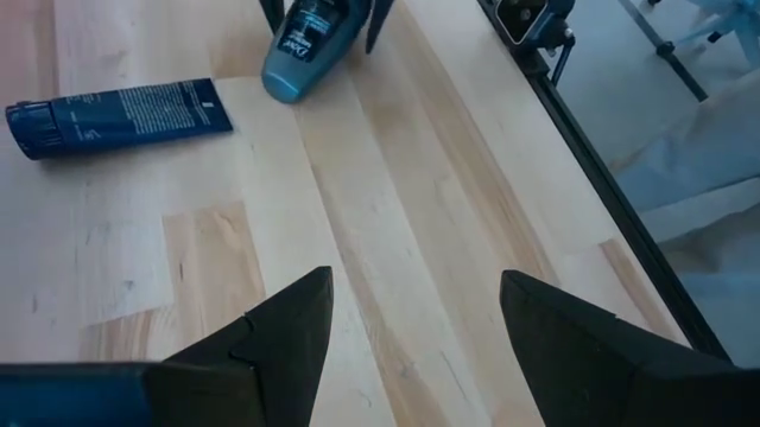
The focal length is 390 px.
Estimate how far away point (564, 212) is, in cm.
26.4
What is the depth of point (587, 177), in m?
0.281
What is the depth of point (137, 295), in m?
0.191
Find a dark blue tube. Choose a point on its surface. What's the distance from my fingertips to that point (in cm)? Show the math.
Where the fingertips would meet: at (418, 284), depth: about 11.0 cm
Dark blue tube: at (138, 116), depth: about 21.4 cm
Ahead = object depth - fingertip depth = 21.4 - 11.0 = 10.4 cm
Right of the fingertips: about -14.7 cm
Down from the fingertips: about -7.5 cm
Distance = sqrt(ahead^2 + right^2 + down^2) = sqrt(10.4^2 + (-14.7)^2 + (-7.5)^2) = 19.5 cm
